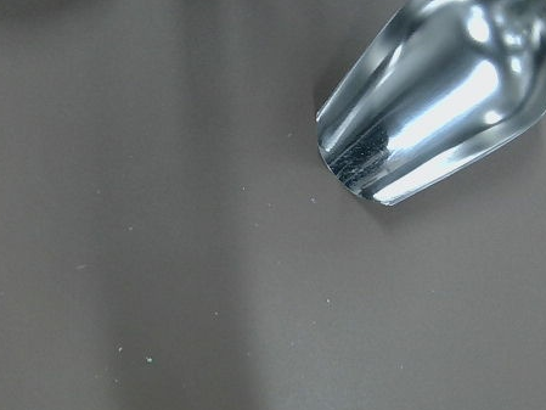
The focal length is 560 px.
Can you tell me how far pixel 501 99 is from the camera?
320mm

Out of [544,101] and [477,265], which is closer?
[544,101]

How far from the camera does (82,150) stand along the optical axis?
1.177 feet

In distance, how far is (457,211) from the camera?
34.5cm

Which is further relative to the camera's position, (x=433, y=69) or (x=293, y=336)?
(x=293, y=336)

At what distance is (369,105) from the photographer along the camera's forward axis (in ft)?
1.093

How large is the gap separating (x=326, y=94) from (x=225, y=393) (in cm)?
19.9

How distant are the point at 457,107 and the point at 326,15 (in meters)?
0.099

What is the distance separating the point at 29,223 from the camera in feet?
1.187

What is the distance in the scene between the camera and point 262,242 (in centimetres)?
35.3

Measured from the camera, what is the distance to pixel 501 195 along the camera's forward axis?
13.51 inches

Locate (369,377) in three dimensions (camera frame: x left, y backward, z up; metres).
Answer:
(-0.061, -0.351, -0.109)

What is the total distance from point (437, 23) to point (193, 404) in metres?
0.275

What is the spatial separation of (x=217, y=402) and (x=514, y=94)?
260 millimetres

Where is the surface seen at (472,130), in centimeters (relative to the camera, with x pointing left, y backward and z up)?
(-11.7, -32.5, 4.4)

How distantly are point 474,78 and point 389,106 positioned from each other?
0.051 meters

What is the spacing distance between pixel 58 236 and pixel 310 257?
0.522ft

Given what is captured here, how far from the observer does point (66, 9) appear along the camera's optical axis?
357 mm

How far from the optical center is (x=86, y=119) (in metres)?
0.358

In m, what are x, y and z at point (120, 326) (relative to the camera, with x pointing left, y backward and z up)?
(0.096, -0.360, -0.077)
